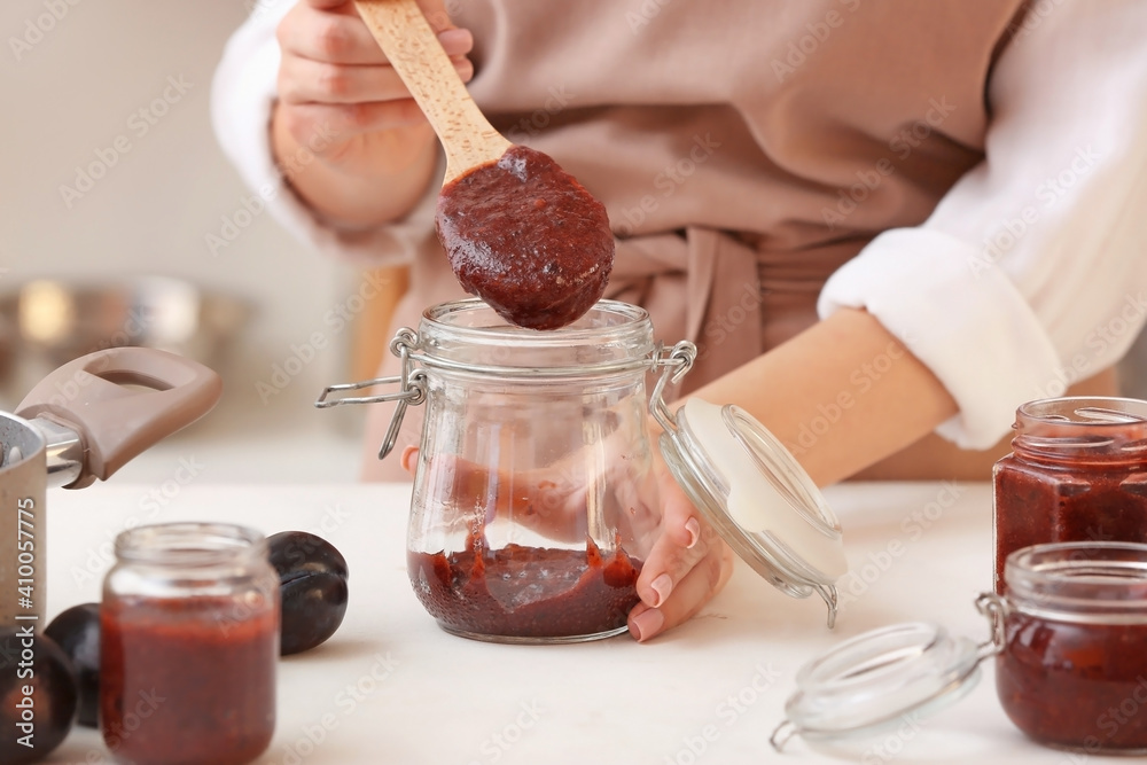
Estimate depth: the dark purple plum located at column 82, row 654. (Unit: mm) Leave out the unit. 627
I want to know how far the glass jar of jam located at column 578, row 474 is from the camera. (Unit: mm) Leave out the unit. 735
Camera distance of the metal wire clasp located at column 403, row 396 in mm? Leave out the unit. 751
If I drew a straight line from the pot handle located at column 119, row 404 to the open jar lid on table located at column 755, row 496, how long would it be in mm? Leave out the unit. 245
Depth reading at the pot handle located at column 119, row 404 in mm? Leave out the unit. 712
